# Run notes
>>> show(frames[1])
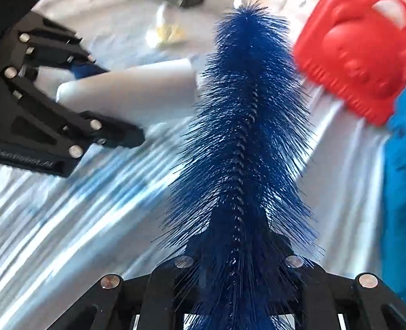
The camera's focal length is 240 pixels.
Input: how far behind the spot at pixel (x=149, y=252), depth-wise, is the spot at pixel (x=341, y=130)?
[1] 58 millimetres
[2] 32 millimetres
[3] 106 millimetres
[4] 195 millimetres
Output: [4]
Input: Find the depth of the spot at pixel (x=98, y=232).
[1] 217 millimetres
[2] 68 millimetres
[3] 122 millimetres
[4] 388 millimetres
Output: [1]
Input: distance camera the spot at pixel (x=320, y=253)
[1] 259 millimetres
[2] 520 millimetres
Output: [1]
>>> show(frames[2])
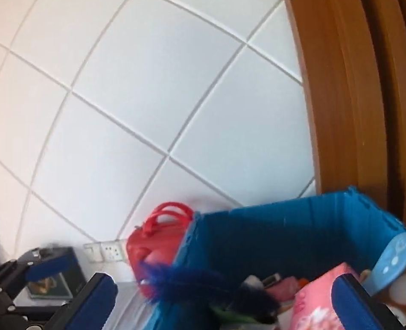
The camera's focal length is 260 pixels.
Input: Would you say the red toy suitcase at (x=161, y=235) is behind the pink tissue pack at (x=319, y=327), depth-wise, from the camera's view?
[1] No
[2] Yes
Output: [2]
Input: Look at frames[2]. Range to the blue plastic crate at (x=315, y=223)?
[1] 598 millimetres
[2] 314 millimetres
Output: [1]
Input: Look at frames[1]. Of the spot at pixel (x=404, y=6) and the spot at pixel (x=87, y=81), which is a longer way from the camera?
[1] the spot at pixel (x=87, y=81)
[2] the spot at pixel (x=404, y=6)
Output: [2]
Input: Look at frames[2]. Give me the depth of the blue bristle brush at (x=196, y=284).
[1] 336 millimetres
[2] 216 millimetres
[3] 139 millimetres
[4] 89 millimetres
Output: [1]
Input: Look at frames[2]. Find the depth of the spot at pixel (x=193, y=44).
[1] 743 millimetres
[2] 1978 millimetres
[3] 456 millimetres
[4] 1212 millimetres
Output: [1]
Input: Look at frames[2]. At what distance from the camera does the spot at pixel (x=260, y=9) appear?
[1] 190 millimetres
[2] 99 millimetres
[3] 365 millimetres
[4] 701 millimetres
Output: [4]
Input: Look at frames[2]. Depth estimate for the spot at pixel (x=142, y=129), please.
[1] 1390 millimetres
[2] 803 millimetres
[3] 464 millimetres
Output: [2]
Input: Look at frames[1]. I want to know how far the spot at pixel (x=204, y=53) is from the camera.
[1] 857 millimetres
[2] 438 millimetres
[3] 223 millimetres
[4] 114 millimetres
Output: [2]
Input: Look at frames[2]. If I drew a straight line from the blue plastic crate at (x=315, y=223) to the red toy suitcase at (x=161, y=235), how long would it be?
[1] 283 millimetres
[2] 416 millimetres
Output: [2]
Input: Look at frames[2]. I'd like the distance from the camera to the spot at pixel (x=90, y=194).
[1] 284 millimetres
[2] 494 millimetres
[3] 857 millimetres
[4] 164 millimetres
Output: [3]
